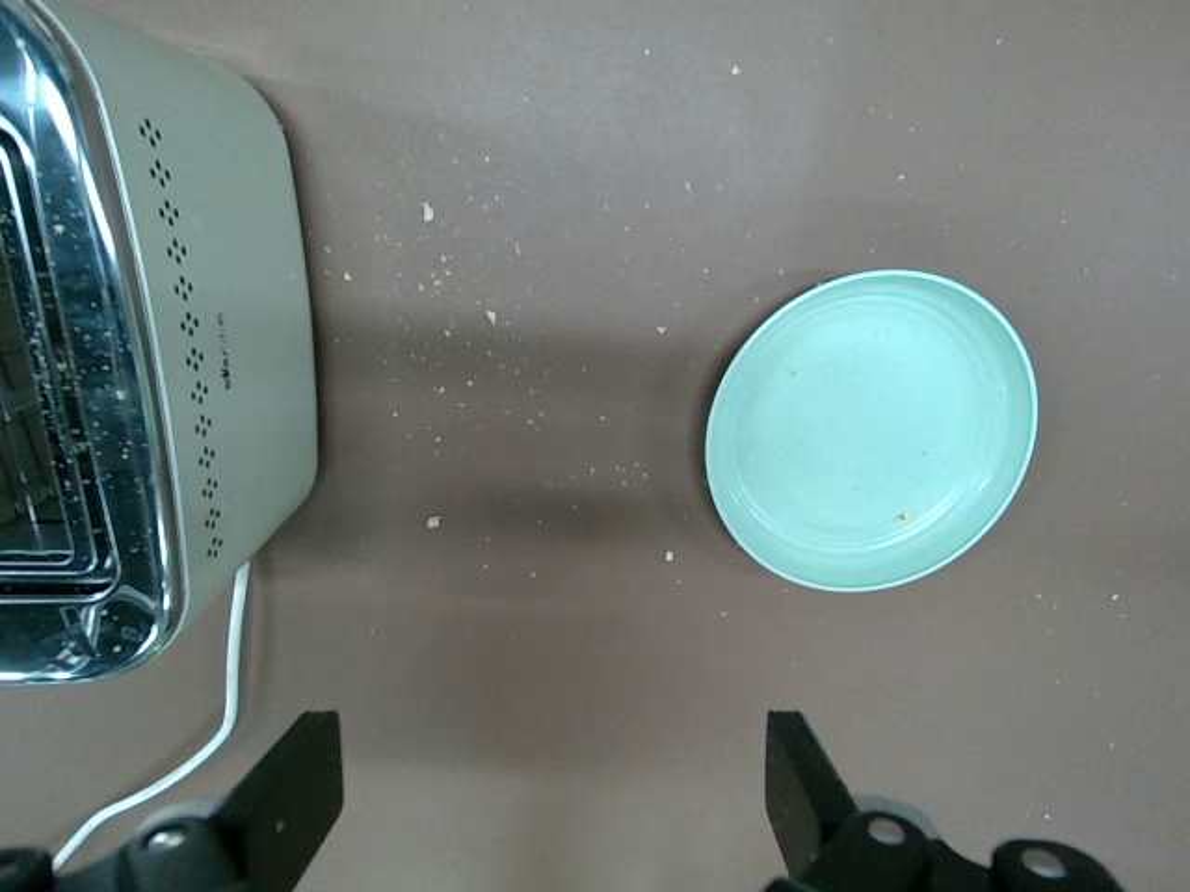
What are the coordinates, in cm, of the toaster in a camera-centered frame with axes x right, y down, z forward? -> (-15.6, -0.6, 25.1)
